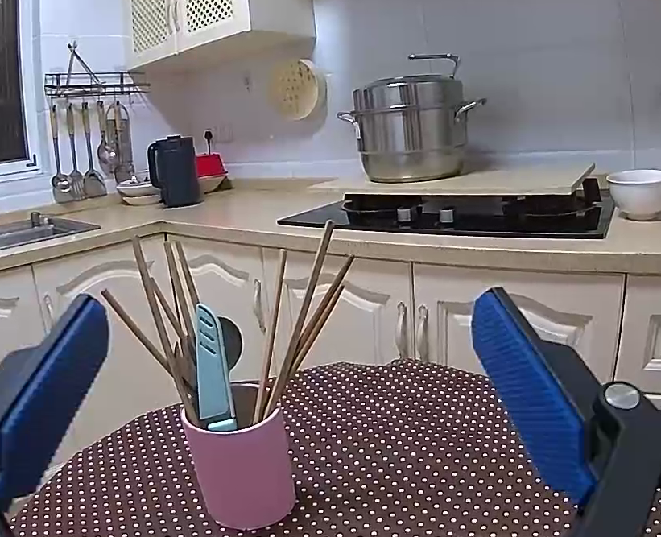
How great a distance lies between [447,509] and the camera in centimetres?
38.8

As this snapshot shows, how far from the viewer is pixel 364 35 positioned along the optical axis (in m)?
1.459

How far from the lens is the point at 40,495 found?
397mm

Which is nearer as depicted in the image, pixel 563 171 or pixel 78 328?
pixel 78 328

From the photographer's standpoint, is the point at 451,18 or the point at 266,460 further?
the point at 451,18

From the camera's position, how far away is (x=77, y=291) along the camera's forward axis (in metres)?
1.208

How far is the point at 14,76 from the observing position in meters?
1.486

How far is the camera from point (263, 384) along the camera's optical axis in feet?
1.311

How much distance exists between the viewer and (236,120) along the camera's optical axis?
6.237 ft

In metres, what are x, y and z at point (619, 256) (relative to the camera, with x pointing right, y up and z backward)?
(0.456, -0.004, -0.696)

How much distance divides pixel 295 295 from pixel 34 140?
122.0 centimetres

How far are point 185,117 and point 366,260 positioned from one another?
1.390m

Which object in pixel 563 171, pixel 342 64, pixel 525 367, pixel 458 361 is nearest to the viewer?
pixel 525 367

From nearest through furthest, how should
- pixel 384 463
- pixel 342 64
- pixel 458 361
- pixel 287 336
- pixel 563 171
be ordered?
1. pixel 384 463
2. pixel 458 361
3. pixel 563 171
4. pixel 287 336
5. pixel 342 64

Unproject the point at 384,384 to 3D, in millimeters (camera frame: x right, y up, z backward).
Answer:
(68, -146, -609)

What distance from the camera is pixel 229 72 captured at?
184.2cm

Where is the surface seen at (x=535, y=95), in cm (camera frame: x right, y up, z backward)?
(56.3, 43.9, -120.4)

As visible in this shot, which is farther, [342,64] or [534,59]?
[342,64]

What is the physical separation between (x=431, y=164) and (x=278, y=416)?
0.858 meters

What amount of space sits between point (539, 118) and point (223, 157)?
1.288 m

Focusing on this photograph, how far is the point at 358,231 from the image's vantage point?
105.8cm

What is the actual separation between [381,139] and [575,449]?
1.104 m
